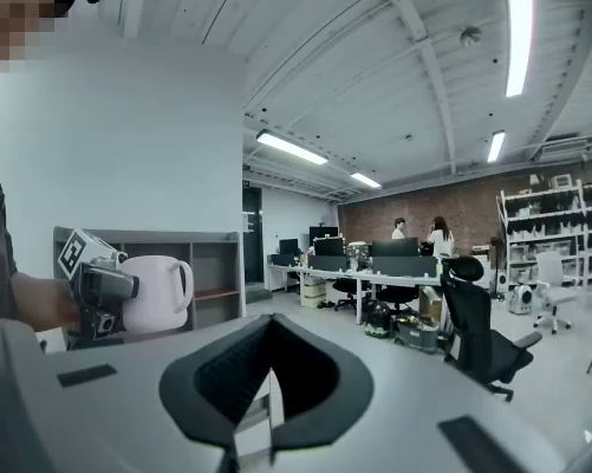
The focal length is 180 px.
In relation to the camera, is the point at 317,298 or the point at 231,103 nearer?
the point at 231,103

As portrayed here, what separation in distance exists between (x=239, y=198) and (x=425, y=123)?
9.621ft

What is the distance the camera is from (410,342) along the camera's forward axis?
1.640m

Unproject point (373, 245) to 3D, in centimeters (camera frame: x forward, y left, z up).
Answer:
(243.0, -108.7, -12.8)

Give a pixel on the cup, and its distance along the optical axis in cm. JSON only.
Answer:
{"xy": [157, 293], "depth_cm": 16.2}

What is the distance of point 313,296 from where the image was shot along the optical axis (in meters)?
3.299

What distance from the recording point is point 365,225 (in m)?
5.515

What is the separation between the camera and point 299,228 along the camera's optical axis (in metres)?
5.055

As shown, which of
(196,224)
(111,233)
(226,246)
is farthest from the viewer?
(226,246)

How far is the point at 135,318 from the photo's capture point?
0.465 feet

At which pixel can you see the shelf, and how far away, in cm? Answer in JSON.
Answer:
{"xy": [208, 267], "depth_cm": 91.1}

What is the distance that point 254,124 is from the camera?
2011 millimetres

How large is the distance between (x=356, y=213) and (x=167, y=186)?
566.7cm

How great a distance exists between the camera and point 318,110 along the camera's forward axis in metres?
1.961

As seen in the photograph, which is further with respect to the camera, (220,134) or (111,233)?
(220,134)

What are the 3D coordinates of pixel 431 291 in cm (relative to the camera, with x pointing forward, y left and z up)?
(204.4, -178.3, -72.1)

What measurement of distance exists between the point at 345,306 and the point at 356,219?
329.2 centimetres

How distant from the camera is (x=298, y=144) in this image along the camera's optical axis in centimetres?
206.1

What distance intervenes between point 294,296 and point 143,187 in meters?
3.914
